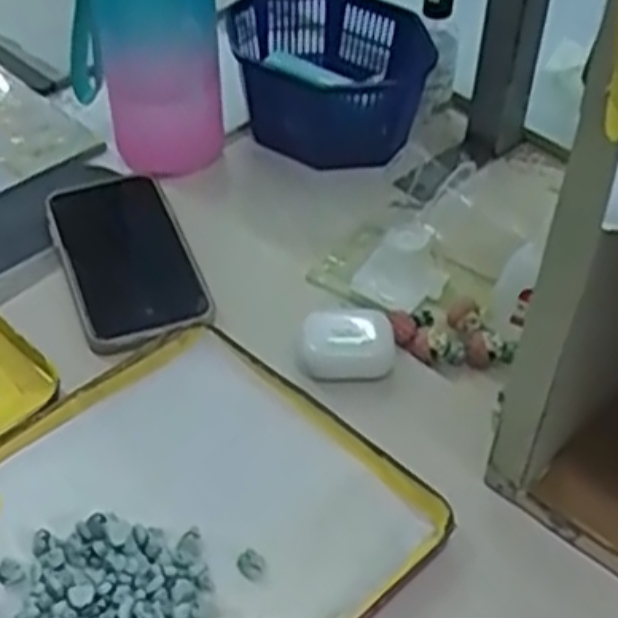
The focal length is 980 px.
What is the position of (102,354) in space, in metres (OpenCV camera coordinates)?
(-0.120, 0.026, 0.562)

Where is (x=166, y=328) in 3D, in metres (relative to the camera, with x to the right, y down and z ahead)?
(-0.084, 0.012, 0.571)

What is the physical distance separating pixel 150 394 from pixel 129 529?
3.56 inches

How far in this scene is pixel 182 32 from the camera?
2.192 ft

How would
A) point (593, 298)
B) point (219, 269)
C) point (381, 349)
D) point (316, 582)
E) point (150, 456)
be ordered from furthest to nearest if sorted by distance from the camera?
point (219, 269), point (381, 349), point (150, 456), point (316, 582), point (593, 298)

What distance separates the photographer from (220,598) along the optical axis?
0.450 meters

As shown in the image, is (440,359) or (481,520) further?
(440,359)

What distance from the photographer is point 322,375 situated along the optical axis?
55.3 cm

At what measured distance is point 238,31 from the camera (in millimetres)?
762

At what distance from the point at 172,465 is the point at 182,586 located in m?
0.070

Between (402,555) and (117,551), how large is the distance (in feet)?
0.442

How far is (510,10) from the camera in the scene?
674 mm

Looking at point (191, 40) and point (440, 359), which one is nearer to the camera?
point (440, 359)

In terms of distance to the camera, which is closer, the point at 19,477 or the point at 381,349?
the point at 19,477

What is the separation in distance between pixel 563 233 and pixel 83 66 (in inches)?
18.18

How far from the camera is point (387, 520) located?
47.7cm

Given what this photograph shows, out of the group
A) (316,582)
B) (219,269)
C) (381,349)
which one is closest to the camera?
(316,582)

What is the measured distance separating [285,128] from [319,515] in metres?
0.322

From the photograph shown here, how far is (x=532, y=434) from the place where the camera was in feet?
1.509

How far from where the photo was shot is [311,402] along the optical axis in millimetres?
542

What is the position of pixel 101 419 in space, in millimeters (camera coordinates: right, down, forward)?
(-112, 60, 522)

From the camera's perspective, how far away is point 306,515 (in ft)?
1.576

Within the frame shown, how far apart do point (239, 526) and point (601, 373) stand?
0.193m
